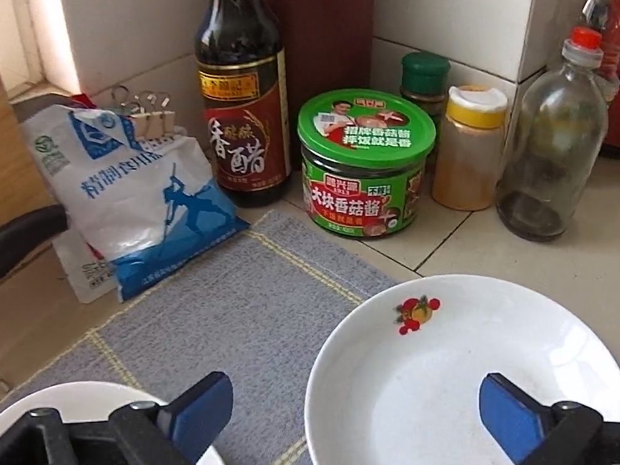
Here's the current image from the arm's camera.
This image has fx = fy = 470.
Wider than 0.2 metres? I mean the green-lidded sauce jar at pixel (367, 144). nope
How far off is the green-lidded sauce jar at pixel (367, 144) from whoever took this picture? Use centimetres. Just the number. 32.0
